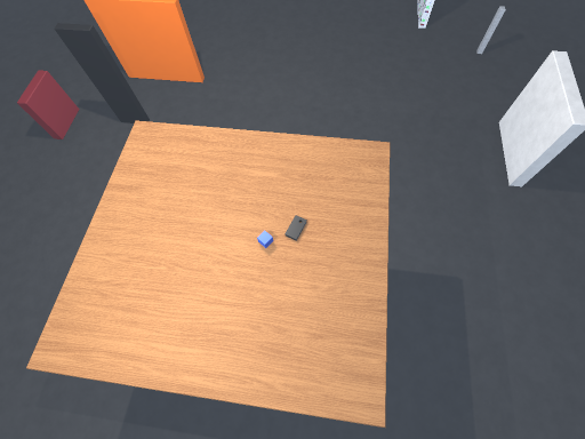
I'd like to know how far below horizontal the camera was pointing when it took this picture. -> Approx. 64°.
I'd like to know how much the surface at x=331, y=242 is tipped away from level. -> Approx. 0°.
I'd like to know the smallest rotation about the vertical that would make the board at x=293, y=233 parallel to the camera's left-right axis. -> Approx. 63°.
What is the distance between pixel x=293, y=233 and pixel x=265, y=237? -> Approx. 9 centimeters.
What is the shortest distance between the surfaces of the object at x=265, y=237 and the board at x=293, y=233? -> Approx. 4 centimeters.
